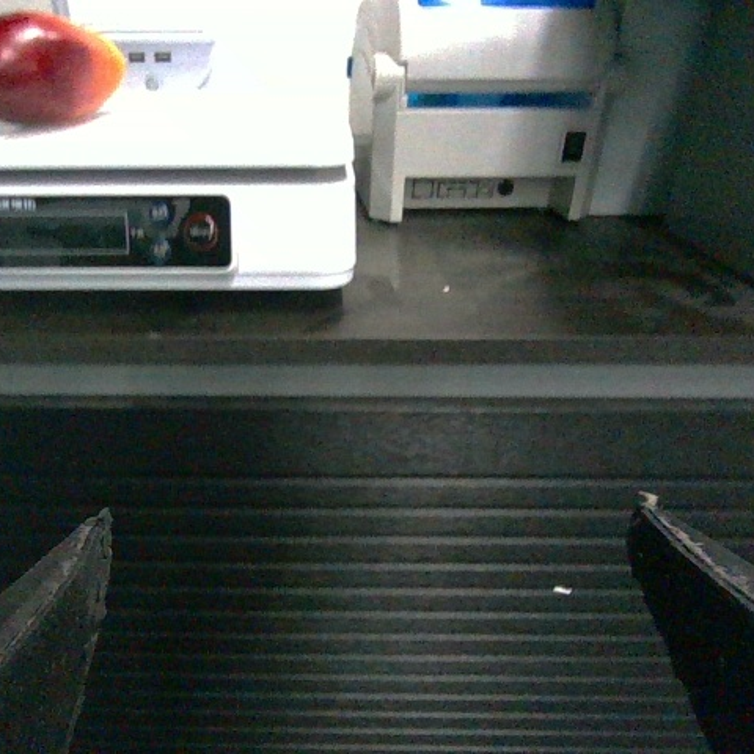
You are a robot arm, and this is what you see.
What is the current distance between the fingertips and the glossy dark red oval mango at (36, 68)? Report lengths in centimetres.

33.1 centimetres

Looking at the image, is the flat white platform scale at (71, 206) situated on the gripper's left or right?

left

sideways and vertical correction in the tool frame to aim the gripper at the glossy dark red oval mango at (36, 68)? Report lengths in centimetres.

15.3 centimetres to the left, then 5.1 centimetres up

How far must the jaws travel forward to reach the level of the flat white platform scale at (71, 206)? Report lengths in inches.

9.2 inches

